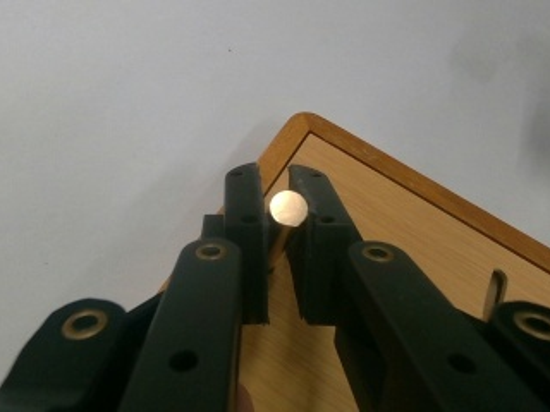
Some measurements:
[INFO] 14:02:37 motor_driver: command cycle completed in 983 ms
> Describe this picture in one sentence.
A dark gripper with brass-coloured rings at its joints has a slim round-ended rod between its fingers, above a wood-grain surface with a darker wooden border and a plain pale area beyond it.
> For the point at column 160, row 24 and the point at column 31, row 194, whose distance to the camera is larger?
point at column 160, row 24
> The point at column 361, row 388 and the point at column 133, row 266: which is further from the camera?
point at column 133, row 266
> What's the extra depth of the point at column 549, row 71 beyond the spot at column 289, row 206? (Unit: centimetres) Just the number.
13.8
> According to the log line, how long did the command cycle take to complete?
The command cycle took 983 ms.
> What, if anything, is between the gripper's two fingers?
A thin rod with a round, shiny, pale gold end is between the fingers.
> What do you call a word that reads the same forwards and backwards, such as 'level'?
It is called a palindrome.
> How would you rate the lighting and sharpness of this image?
The lighting is rather dim and the image looks a little soft and grainy.
